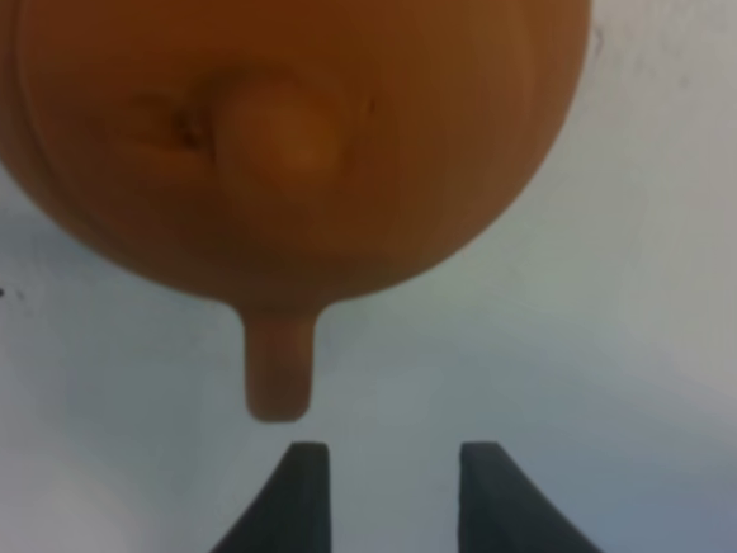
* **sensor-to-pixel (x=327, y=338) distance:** 8.5 inches
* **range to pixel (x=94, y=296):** 7.8 inches
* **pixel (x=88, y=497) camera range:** 9.6 inches
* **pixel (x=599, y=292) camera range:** 8.6 inches
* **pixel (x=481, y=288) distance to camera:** 8.4 inches
